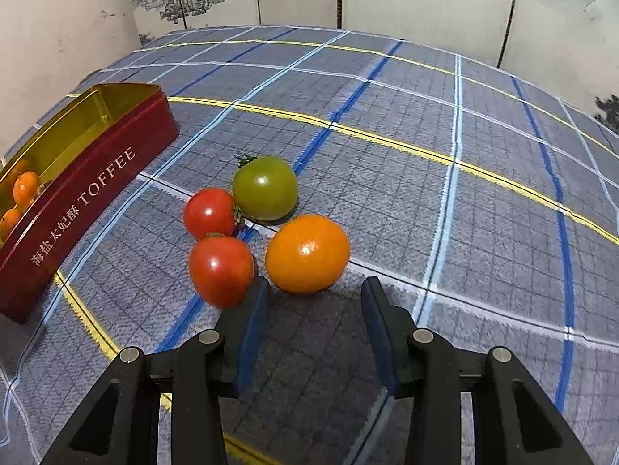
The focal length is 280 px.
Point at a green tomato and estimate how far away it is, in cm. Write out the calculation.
Pixel: (265, 187)
Opposite edges: (232, 188), (298, 188)
Apparent span = 298 - 232 = 66 px
Physical span ≈ 3.5 cm
Depth = focal length * physical span / apparent span = 280 * 3.5 / 66 = 14.8 cm
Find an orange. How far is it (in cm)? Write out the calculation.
Pixel: (310, 251)
Opposite edges: (279, 288), (335, 223)
Apparent span = sqrt((335 - 279)^2 + (288 - 223)^2) = 86 px
Physical span ≈ 3.8 cm
Depth = focal length * physical span / apparent span = 280 * 3.8 / 86 = 12.4 cm
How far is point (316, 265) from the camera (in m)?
0.11
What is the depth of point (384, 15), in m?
0.63
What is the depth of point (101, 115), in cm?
26.4
